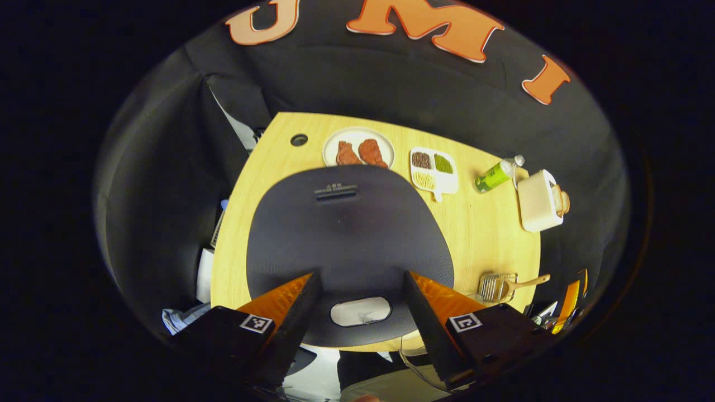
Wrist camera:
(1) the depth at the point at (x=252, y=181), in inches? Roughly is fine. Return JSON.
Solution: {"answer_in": 18}
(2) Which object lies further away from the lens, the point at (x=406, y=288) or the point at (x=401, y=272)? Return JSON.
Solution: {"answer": "point at (x=401, y=272)"}
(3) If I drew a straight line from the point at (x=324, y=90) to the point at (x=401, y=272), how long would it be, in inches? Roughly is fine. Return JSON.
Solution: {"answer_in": 24}
